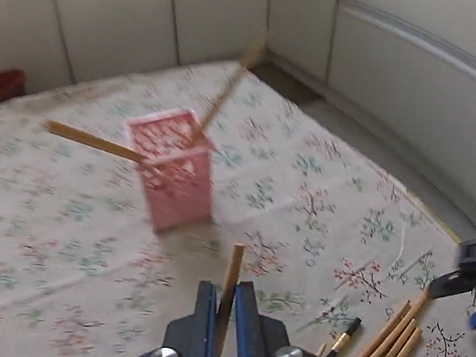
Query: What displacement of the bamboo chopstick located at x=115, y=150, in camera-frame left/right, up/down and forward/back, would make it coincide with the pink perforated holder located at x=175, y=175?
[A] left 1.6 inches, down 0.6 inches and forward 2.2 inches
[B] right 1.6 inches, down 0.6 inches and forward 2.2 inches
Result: B
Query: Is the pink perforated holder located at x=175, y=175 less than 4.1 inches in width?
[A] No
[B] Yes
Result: B
